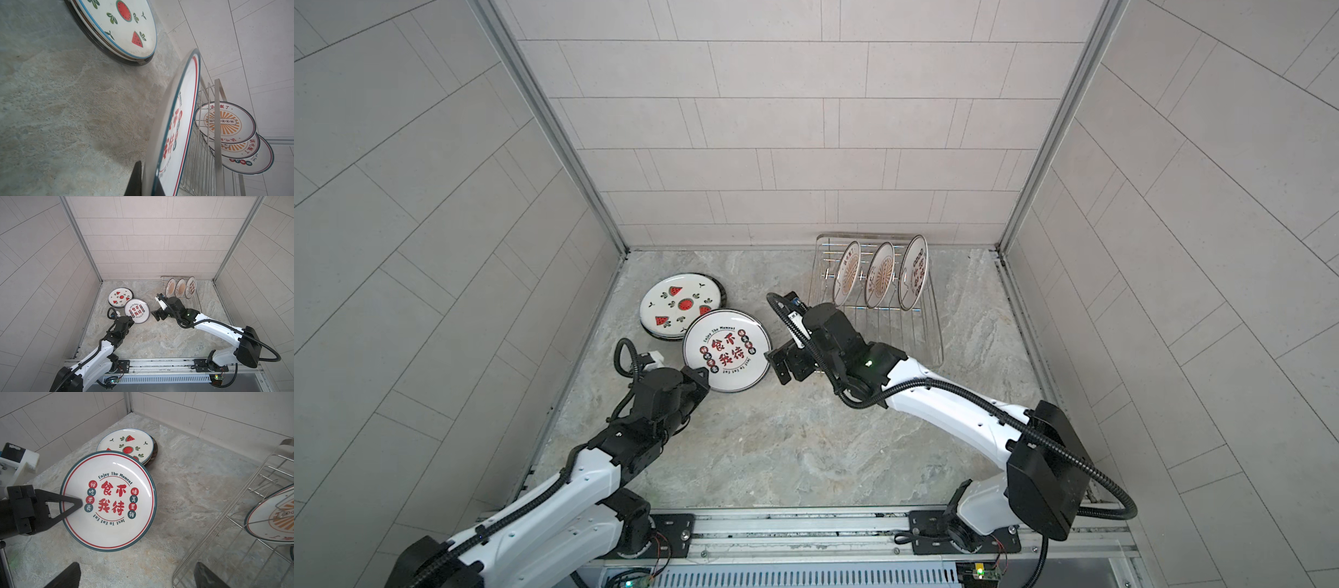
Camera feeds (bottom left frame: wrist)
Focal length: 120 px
**Question:** Which side would I find the dark-rimmed plate at (154, 451) on relative to my fingers, left or right?
**Answer:** right

**Question:** Please estimate how far the dark-rimmed plate at (154, 451) lies ahead of the gripper tips along its pointing axis.
**Answer:** approximately 0.386 metres

**Question:** Vertically, in the gripper's view, how far is the dark-rimmed plate at (154, 451) from the jaws' center line?
**Answer:** up by 0.051 metres

